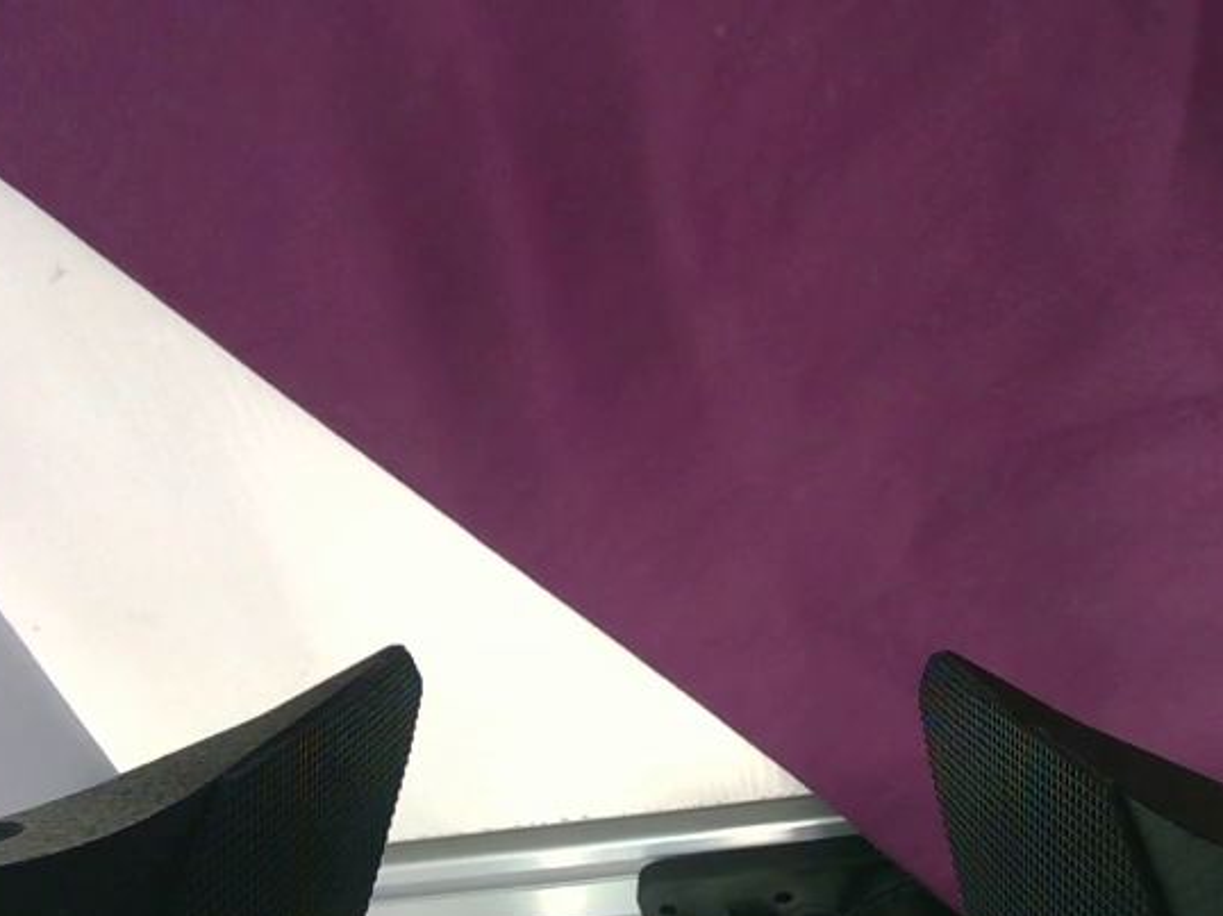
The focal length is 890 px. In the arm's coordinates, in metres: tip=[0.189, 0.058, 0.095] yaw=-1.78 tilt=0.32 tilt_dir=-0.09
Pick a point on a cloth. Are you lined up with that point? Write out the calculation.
Cloth: pixel (849, 339)
Going straight down, the gripper lands at: (686, 449)
Offset right in the image ≈ 0.039 m
Offset up in the image ≈ 0.030 m
Image right, in the arm's axes = (cos(yaw), sin(yaw)) = (cos(-1.78), sin(-1.78)) = (-0.208, -0.978)
Image up, in the arm's axes = (-sin(yaw), cos(yaw)) = (0.978, -0.208)
Move = offset right × image right + offset up × image up = 0.039 × (-0.208, -0.978) + 0.030 × (0.978, -0.208) = (0.021, -0.044) m
New position = tip + move = (0.189, 0.058) + (0.021, -0.044) = (0.210, 0.014) m
Distance to move = √(0.021² + (-0.044)²) = 0.049 m
Lined up (within 0.02 m)? 0.049 ≥ 0.02, so no
